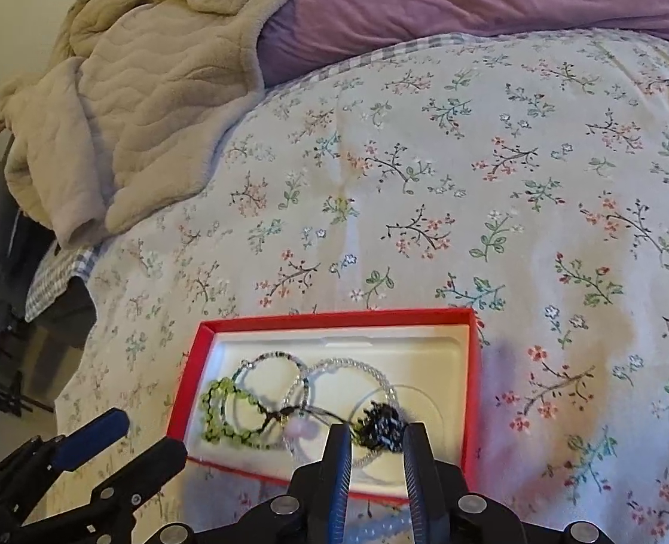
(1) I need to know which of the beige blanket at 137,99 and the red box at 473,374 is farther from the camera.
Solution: beige blanket
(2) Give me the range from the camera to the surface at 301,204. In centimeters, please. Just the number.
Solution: 36.7
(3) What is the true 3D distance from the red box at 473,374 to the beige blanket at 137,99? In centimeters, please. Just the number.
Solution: 75.8
